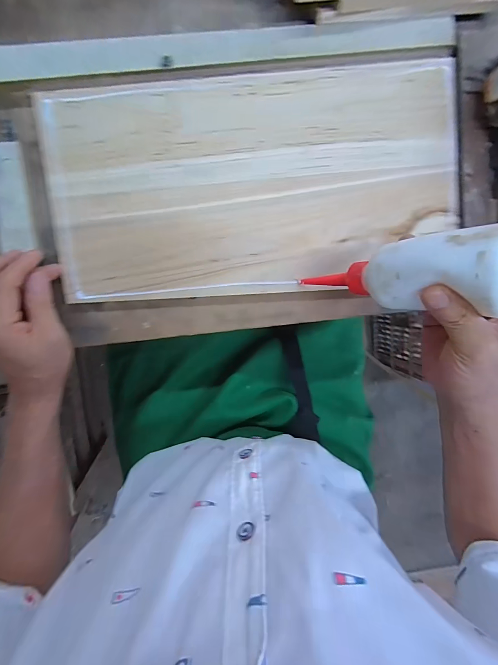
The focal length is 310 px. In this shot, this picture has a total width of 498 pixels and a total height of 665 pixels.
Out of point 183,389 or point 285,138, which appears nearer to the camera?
point 285,138

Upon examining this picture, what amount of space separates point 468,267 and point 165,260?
253 mm

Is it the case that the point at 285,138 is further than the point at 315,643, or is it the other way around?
the point at 285,138

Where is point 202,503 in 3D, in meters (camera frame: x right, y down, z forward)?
(-0.035, 0.123, 0.230)

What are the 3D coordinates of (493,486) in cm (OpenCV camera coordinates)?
(21.3, 13.4, 29.0)

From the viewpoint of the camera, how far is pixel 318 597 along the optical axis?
0.171 metres

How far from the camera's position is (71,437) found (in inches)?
30.86

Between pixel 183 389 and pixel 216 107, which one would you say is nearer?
pixel 216 107

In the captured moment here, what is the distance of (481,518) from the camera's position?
0.301 m

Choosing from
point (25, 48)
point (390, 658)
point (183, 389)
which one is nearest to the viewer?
point (390, 658)

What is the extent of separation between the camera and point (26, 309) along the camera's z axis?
264 millimetres

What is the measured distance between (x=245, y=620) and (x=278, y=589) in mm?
22

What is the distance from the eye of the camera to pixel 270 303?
344 mm

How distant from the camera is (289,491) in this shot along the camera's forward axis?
0.763 feet

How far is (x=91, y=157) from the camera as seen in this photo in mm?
287

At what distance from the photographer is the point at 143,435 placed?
0.382 metres

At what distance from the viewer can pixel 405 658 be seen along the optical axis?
15.4 centimetres

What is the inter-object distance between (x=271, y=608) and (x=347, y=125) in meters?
0.406

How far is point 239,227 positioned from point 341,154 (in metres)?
0.133

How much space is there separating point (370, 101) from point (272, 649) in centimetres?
44.5

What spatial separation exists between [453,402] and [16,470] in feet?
1.278

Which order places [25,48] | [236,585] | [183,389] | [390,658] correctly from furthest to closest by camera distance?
1. [183,389]
2. [25,48]
3. [236,585]
4. [390,658]

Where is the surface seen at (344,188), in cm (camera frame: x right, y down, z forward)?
(10.0, -15.3, 33.2)
